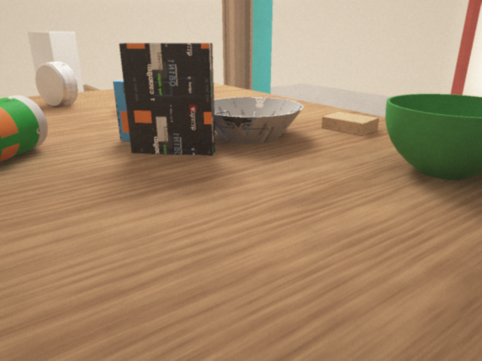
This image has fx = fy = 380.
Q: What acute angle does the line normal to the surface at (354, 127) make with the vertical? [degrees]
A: Roughly 90 deg.
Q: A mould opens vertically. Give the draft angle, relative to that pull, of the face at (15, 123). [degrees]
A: Roughly 18 deg.
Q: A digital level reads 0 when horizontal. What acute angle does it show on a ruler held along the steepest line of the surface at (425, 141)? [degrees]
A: Roughly 75 deg.
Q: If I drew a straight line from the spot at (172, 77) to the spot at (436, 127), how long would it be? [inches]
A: Roughly 11 inches.
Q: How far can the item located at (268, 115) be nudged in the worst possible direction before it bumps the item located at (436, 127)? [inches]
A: Roughly 4 inches.
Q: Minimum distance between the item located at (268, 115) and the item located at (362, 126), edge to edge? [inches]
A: Roughly 2 inches.
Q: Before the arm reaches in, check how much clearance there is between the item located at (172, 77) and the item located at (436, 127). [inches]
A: Roughly 7 inches.
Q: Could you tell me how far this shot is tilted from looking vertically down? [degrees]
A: Roughly 68 deg.
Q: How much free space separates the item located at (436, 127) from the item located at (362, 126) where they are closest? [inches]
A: Roughly 4 inches.
